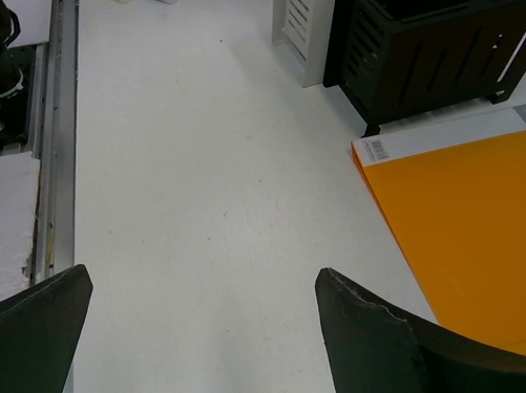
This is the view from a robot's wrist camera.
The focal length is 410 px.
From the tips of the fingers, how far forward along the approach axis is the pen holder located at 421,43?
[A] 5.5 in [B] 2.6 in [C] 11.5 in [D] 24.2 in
[C]
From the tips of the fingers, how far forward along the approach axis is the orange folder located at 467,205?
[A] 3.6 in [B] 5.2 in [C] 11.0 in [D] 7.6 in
[D]
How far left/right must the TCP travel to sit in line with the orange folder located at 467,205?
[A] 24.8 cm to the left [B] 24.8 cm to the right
[B]
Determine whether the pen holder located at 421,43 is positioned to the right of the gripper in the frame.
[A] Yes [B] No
[A]
